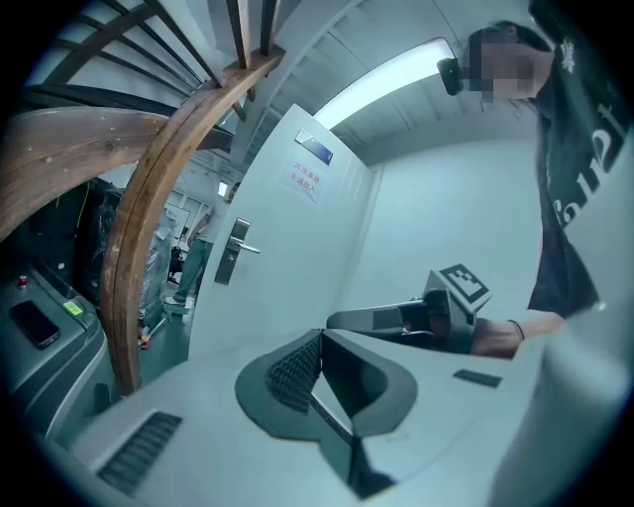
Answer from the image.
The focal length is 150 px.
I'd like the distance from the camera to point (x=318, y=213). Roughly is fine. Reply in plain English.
Seen from the camera, point (x=318, y=213) lies at a depth of 0.95 m.
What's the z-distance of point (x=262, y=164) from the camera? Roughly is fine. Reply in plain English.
The depth of point (x=262, y=164) is 0.72 m.
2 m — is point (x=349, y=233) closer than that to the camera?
Yes
